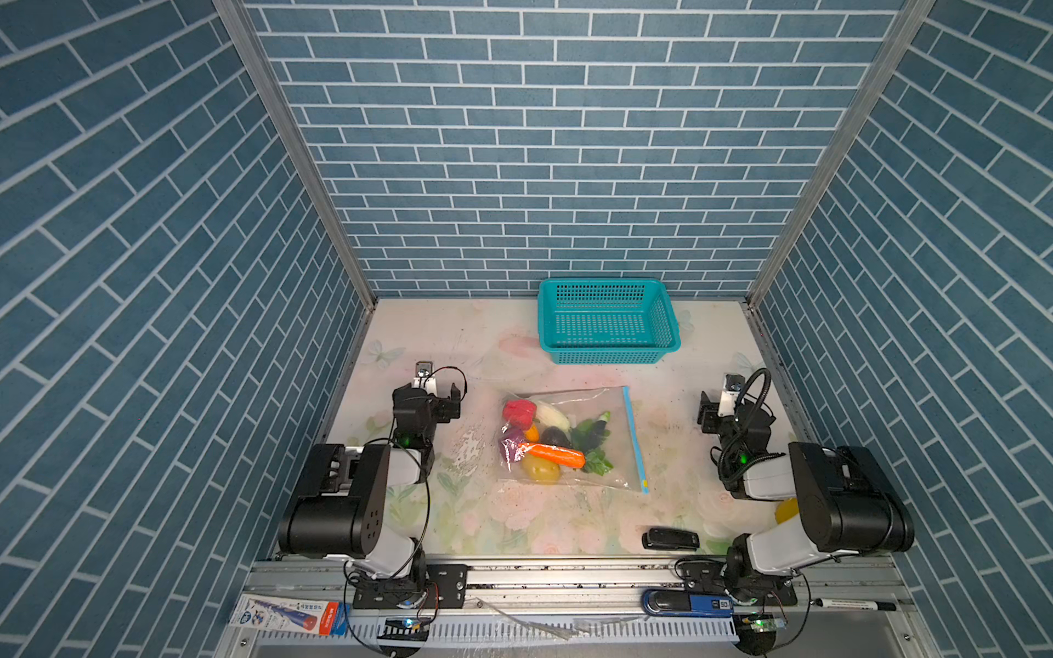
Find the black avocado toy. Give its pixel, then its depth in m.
(552, 435), 0.895 m
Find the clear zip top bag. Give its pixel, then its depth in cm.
(548, 437), 89.1 cm
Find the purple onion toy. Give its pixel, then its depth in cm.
(514, 436), 83.5 cm
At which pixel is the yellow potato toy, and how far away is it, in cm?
(542, 472), 85.3 cm
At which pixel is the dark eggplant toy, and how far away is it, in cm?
(592, 438), 94.1 cm
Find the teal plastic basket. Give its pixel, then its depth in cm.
(581, 320), 118.5 cm
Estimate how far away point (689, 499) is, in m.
0.864
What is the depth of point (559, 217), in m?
1.049
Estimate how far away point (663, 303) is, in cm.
109.9
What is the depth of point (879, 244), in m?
0.800
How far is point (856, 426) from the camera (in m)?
0.869
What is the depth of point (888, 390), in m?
0.788
